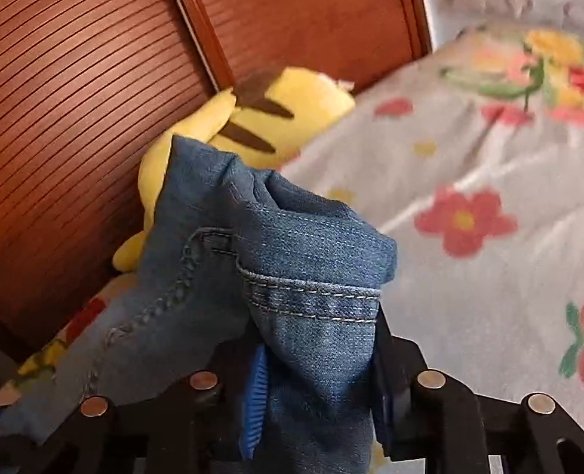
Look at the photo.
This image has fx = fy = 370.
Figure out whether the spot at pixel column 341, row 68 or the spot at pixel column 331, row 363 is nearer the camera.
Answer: the spot at pixel column 331, row 363
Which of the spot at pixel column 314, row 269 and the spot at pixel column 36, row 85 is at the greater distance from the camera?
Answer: the spot at pixel column 36, row 85
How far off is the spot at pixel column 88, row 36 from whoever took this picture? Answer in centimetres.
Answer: approx. 49.9 cm
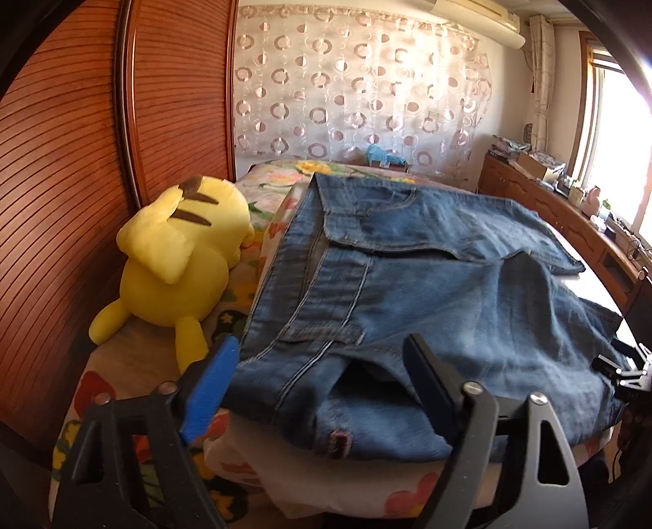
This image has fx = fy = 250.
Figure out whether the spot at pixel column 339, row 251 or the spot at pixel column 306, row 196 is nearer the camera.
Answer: the spot at pixel column 339, row 251
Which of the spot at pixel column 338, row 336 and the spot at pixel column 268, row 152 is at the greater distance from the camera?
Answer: the spot at pixel column 268, row 152
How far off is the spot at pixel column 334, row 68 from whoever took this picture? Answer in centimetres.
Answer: approx. 143.5 cm
